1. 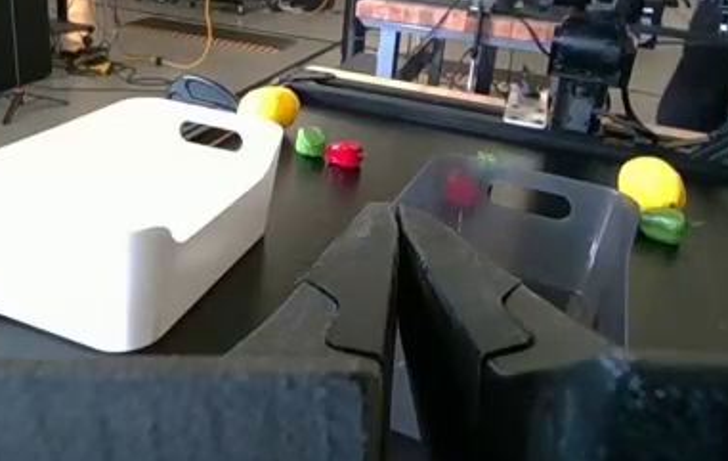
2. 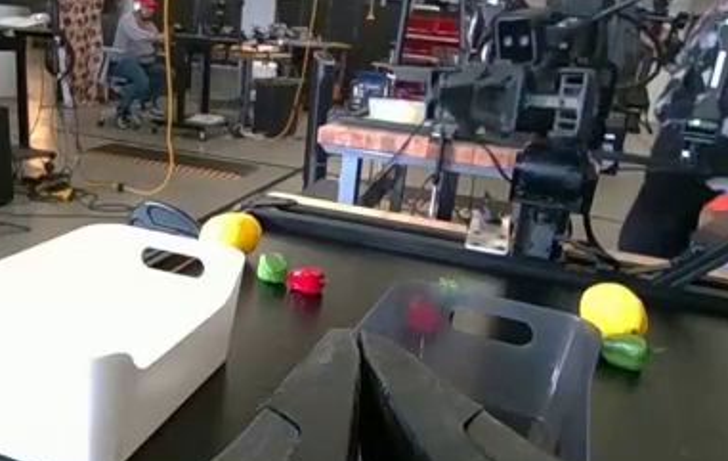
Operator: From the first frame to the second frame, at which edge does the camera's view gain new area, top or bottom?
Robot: top
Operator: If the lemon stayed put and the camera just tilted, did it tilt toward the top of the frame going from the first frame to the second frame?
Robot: yes
